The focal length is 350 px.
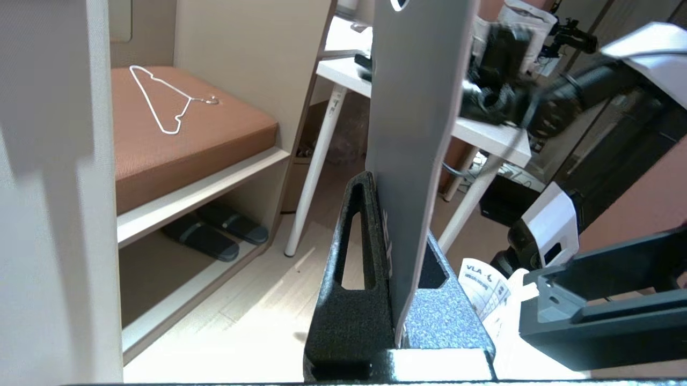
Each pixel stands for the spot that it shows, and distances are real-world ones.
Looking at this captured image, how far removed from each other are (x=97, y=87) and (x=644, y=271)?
1.751ft

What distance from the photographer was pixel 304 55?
0.94 m

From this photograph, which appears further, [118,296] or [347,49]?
[347,49]

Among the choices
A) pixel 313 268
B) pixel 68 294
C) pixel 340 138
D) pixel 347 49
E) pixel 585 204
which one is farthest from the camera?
pixel 340 138

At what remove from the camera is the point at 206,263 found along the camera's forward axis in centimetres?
109.5

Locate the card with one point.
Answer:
(414, 134)

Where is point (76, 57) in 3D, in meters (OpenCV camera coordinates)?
(-0.249, -0.134, 0.326)

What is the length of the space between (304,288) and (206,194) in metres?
0.57

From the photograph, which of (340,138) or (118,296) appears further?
(340,138)

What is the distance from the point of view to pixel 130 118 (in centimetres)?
77.9

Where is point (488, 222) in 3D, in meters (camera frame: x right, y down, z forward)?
(0.853, 0.136, 2.032)

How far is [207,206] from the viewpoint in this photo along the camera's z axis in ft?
4.07

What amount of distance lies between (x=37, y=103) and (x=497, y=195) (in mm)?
2156

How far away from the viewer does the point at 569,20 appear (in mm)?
3090

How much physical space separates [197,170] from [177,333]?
1.550 feet

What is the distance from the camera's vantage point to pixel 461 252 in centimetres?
170.0

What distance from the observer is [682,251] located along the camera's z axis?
0.27m

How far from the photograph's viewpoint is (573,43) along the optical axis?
2.88 m
